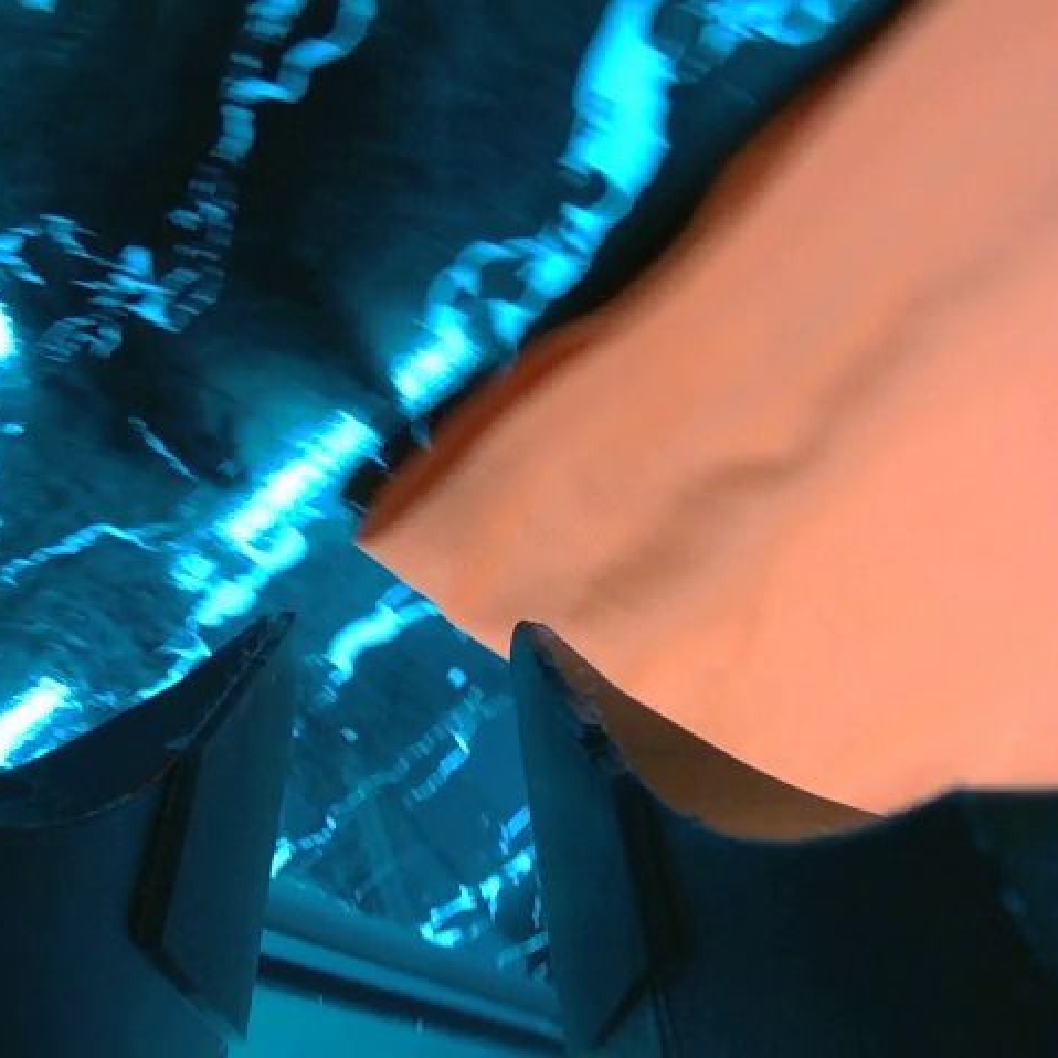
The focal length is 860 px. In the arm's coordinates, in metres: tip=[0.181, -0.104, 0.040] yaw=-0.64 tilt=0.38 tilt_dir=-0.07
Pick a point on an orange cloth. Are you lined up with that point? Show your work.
Orange cloth: pixel (800, 484)
Going straight down, the gripper lands at: (354, 539)
Offset right in the image ~ 0.105 m
Offset up in the image ~ -0.004 m
Image right, in the arm's axes = (cos(yaw), sin(yaw)) = (cos(-0.64), sin(-0.64)) = (0.802, -0.597)
Image up, in the arm's axes = (-sin(yaw), cos(yaw)) = (0.597, 0.802)
Move = offset right * image right + offset up * image up = 0.105 * (0.802, -0.597) + (-0.004) * (0.597, 0.802) = (0.082, -0.066) m
New position = tip + move = (0.181, -0.104) + (0.082, -0.066) = (0.263, -0.170) m
Length of the move = sqrt(0.082**2 + (-0.066)**2) = 0.105 m
Lined up (within 0.02 m)? 0.105 >= 0.02, so no
